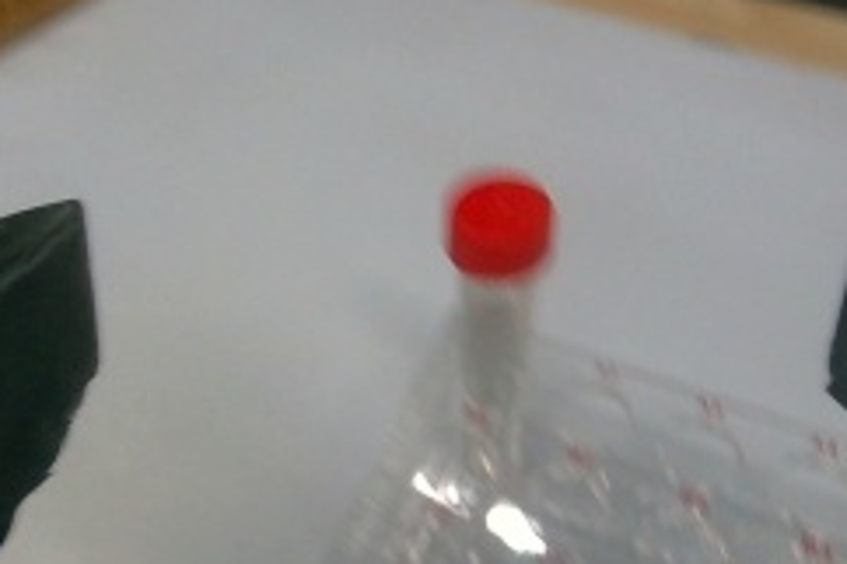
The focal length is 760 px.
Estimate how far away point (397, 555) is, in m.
0.220
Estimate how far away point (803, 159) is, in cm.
33.4
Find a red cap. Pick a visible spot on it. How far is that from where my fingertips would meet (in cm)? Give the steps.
Where the fingertips would meet: pixel (443, 232), depth ≈ 11.2 cm
Red cap: pixel (502, 208), depth ≈ 14.5 cm
Ahead = object depth - fingertip depth = 14.5 - 11.2 = 3.3 cm
Right of the fingertips ≈ 1.4 cm
Down from the fingertips ≈ -0.3 cm
Straight-line distance = √(ahead² + right² + down²) = √(3.3² + 1.4² + (-0.3)²) = 3.6 cm
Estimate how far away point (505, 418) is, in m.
0.178
